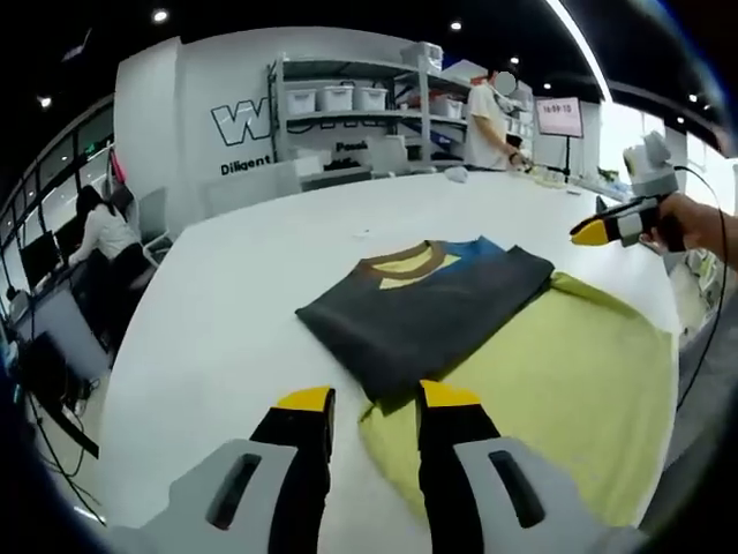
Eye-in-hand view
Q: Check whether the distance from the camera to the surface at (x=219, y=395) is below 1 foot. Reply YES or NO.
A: YES
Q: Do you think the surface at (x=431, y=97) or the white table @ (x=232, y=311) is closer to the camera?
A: Of the surface at (x=431, y=97) and the white table @ (x=232, y=311), the shallower in depth is the white table @ (x=232, y=311).
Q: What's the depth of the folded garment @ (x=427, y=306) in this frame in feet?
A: Looking through the camera, the folded garment @ (x=427, y=306) is about 0.8 feet away.
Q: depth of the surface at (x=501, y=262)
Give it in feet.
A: Relative to the camera, the surface at (x=501, y=262) sits at a depth of 1.0 feet.
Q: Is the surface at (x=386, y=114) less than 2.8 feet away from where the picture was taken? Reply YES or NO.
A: NO
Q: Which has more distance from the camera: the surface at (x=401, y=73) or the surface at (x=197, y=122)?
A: Of the surface at (x=197, y=122) and the surface at (x=401, y=73), the one with the larger depth is the surface at (x=401, y=73).
